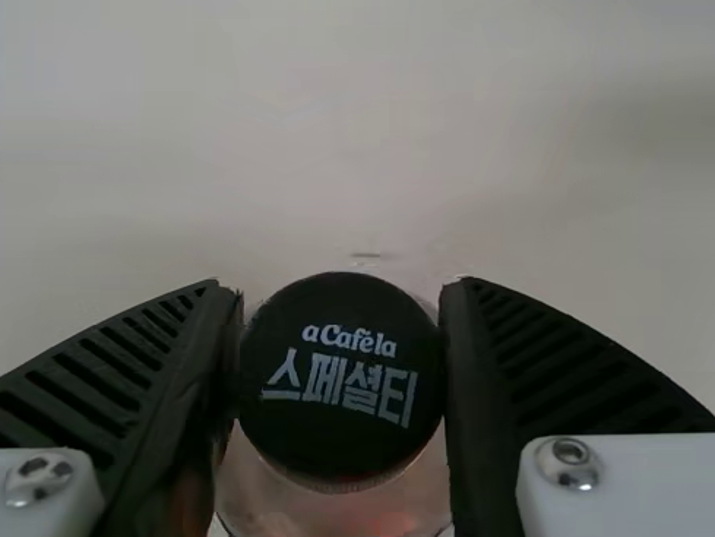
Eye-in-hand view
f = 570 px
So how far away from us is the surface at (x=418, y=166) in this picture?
That's 30.8 centimeters.
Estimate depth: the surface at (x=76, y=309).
Looks like 27.1 centimeters.
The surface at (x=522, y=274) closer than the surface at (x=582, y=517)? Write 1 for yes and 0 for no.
0
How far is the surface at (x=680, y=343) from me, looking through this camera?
Roughly 27.6 centimeters from the viewpoint.
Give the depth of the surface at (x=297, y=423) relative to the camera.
That's 10.2 centimeters.
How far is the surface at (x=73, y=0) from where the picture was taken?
Its depth is about 34.1 centimeters.
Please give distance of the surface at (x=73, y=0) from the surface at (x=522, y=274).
Looks like 30.7 centimeters.
